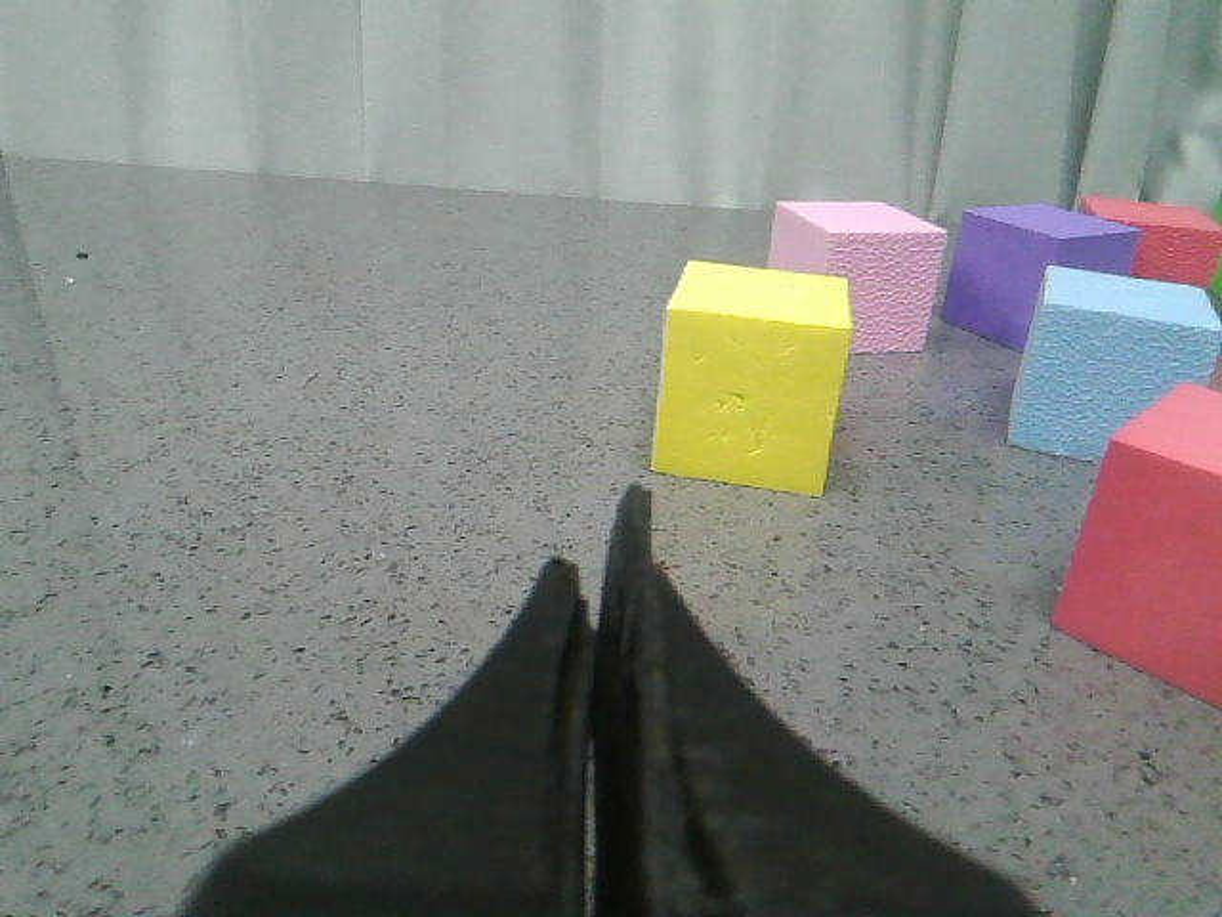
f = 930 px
- The yellow cube @ (757,335): how wide?
- 58 millimetres
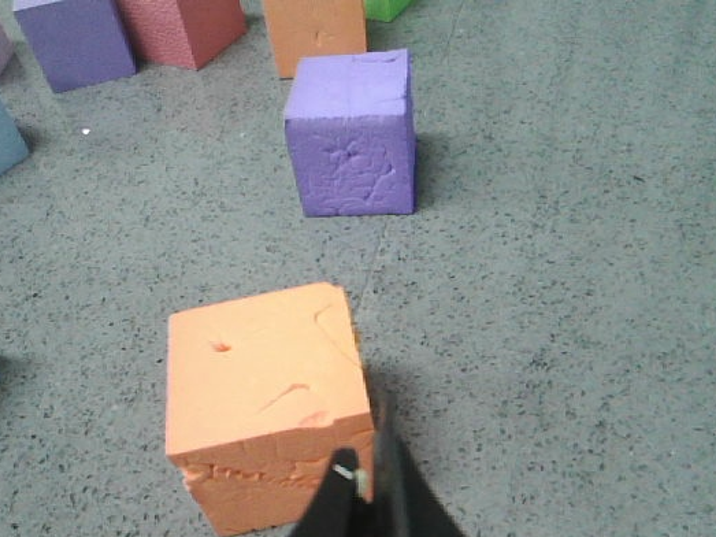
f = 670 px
- The large orange cube @ (267,386): how wide?
- 62 millimetres
